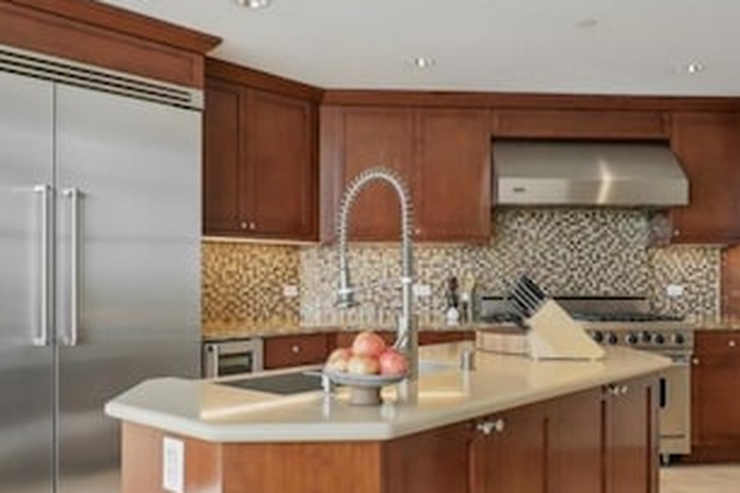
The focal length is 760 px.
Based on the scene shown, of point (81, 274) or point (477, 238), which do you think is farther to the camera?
point (477, 238)

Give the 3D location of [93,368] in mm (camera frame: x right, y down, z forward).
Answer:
(-1202, 534, 3313)

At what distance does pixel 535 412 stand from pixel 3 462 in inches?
85.6

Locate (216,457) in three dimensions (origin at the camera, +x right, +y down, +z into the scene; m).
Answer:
(-0.33, 0.45, 1.60)

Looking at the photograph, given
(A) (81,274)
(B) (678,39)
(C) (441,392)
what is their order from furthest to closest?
(B) (678,39)
(A) (81,274)
(C) (441,392)

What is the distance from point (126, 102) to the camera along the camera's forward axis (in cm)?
351

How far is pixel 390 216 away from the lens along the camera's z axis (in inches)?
197

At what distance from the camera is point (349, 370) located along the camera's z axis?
1808 mm

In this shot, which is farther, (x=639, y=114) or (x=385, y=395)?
(x=639, y=114)

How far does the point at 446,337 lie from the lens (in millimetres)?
4731

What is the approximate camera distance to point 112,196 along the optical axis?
3.41 m

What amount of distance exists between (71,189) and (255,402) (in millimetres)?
1852

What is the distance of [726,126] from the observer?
5.16m

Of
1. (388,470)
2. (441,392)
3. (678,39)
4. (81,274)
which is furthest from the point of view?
(678,39)

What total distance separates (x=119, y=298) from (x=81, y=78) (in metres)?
0.97

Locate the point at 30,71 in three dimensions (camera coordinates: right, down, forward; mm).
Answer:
(-1393, -715, 3189)

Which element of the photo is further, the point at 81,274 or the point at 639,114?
the point at 639,114

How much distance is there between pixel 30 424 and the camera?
10.2 feet

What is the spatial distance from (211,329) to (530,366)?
2.24m

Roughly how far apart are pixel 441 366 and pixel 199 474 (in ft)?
3.66

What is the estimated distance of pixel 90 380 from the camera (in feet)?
10.9

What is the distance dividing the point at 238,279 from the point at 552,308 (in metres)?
2.50

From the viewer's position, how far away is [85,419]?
10.8 feet
